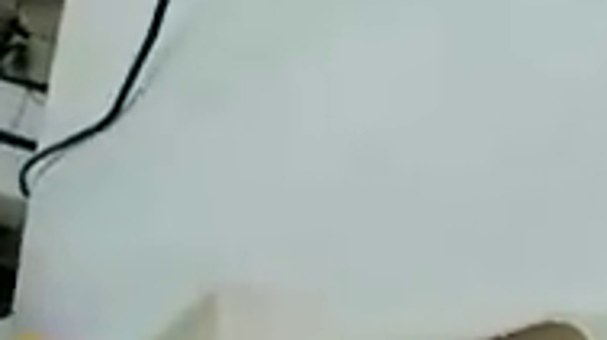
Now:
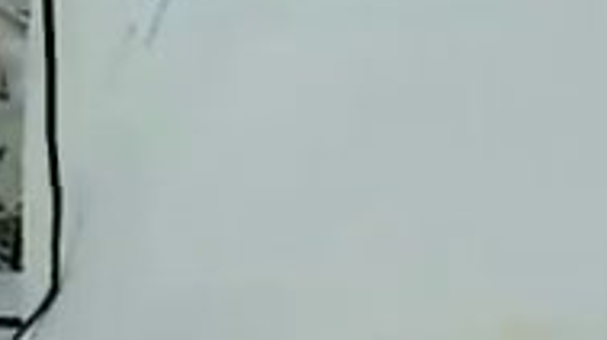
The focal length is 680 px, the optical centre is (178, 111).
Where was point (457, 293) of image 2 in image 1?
out of view
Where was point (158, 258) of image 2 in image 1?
[300, 135]
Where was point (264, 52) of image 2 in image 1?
out of view
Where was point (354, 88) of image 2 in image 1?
out of view
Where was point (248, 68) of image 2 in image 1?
out of view
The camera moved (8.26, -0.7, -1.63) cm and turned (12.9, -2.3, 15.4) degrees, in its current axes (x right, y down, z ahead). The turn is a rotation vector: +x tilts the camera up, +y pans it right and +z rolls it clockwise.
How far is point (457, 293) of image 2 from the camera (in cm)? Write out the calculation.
Match in image 1: out of view, so can't triangulate
Depth by eye ≈ 12.3 cm
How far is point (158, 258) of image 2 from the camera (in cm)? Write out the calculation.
Match in image 1: (300, 135)
Lens distortion: small
Corrected for the turn = (300, 135) rotated by (-12.9, 2.3, -15.4) degrees = (355, 252)
Parallax in x = 355 − 158 = 197 px
Pixels from centre = 355 − 178 = 177 px
Depth = (focal length × move right − pixels from centre × move ahead) ÷ parallax = (680 × 8.26 − 177 × (-1.63)) ÷ 197 = (5616.8 − (-288.51)) ÷ 197 = 5905.31 ÷ 197 = 30.0 cm
